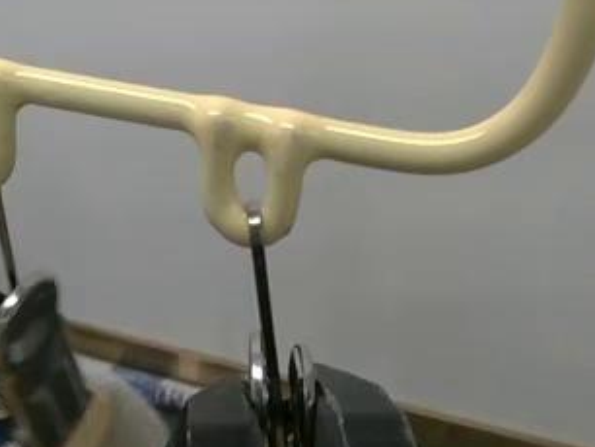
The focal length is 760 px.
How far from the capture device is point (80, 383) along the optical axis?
4.62 inches

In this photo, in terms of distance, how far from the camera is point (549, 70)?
9.3 cm

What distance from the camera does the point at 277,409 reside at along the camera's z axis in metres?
0.094

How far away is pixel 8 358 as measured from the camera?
0.108 m

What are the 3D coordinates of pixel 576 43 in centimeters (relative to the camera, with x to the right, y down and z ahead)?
(3.0, -1.9, 8.9)

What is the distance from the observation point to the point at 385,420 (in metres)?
0.081

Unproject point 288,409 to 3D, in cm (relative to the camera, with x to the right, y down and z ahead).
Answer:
(-0.1, 2.4, 9.5)

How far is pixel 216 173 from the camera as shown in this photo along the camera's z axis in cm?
10.6

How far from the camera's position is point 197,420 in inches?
3.16

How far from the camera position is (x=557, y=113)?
3.76 inches

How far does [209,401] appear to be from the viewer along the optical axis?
0.086 m
